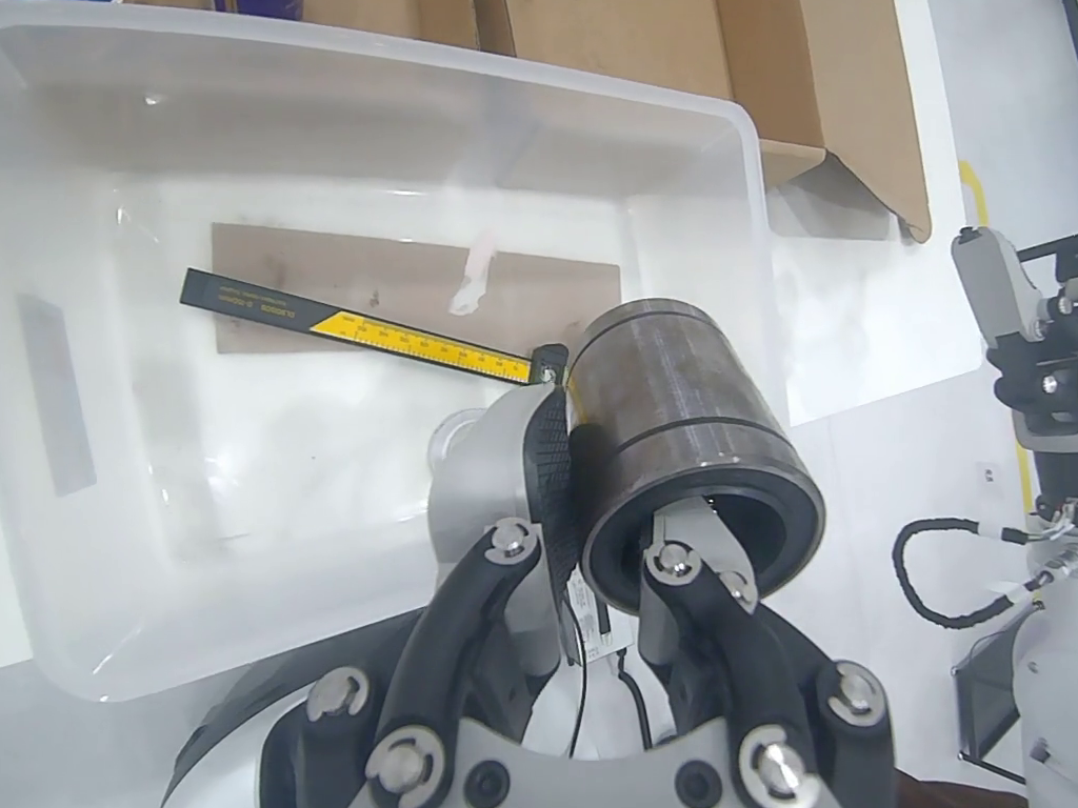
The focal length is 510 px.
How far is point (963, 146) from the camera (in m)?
2.059
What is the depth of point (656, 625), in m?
0.092
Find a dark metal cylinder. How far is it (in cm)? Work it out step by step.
Pixel: (681, 418)
Endpoints: (571, 467), (785, 434)
Size in pixels = √((785 - 571)² + (467 - 434)²) = 217 px
Physical size ≈ 5.0 cm
Distance = focal length · physical size / size in pixels = 510 · 5.0 / 217 = 11.8 cm
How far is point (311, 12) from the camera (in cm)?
23.7
